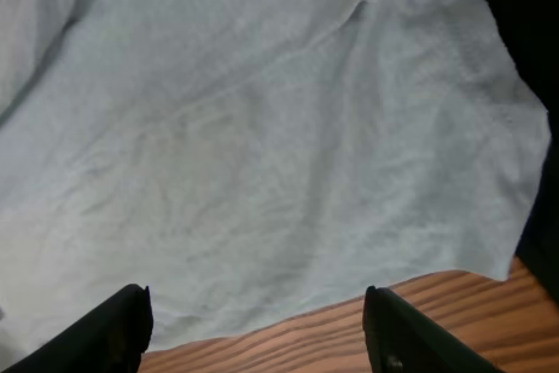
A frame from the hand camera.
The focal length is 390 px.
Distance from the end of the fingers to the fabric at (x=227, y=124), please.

5.7 in.

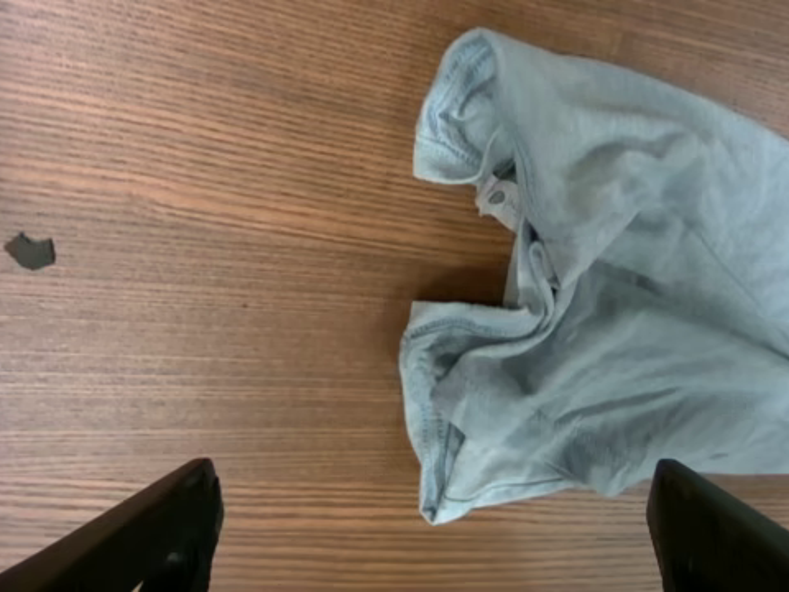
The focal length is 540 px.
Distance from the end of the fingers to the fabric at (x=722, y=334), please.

8.9 in.

